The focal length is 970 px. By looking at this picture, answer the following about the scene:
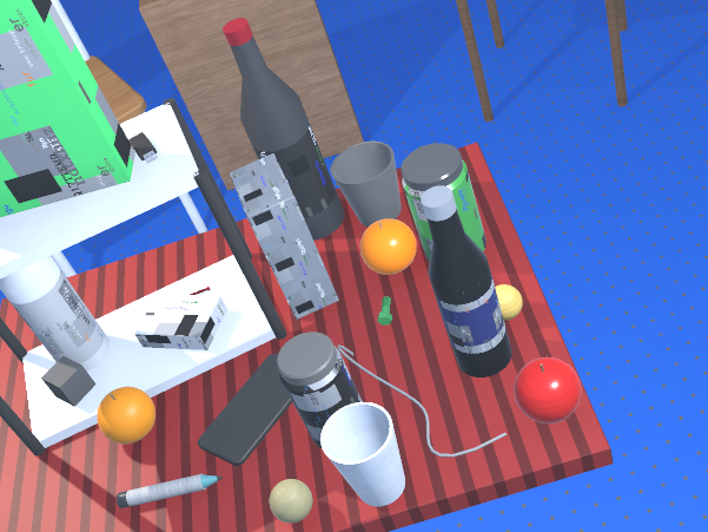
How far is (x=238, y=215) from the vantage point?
2.869 meters

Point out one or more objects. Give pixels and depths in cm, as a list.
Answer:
- phone [247, 415]: 107.6 cm
- box [284, 235]: 109.3 cm
- bottle [55, 313]: 113.3 cm

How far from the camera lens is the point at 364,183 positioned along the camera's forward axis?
118.9 centimetres

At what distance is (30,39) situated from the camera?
0.908 m

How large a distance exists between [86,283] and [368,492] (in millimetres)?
595

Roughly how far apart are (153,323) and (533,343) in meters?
0.457

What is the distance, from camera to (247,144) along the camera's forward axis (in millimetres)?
2871

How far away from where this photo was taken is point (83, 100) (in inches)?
37.59

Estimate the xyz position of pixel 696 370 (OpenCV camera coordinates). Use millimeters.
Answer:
(719, 220, 2030)

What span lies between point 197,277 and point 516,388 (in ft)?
1.606

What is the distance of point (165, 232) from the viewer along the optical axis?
2.910 m

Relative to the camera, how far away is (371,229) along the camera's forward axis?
115.8 cm

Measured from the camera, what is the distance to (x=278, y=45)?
105.41 inches

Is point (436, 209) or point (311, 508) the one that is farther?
point (311, 508)

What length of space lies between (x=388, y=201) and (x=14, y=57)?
0.486 metres

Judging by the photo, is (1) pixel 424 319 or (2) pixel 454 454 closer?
(2) pixel 454 454

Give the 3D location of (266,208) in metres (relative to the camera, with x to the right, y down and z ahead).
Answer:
(-0.095, -0.063, 1.065)
